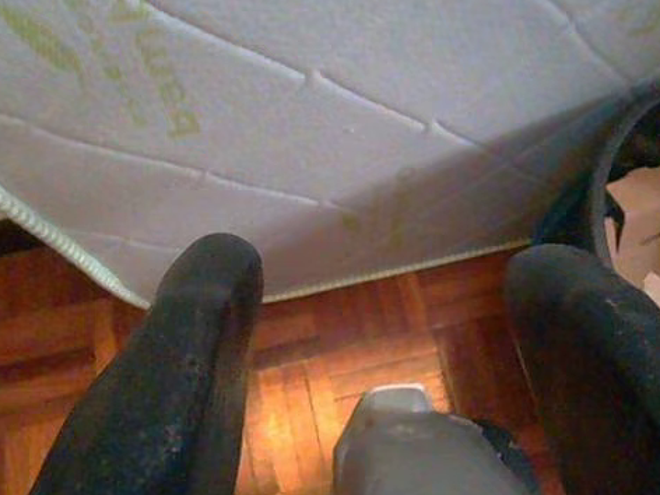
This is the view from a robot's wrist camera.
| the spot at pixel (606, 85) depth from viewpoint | 16.1 inches. |
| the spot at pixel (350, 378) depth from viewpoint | 24.8 inches. |
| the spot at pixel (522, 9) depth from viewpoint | 12.5 inches. |
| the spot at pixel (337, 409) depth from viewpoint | 24.3 inches. |
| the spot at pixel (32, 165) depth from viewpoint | 14.1 inches. |
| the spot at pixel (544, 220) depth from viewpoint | 18.7 inches. |
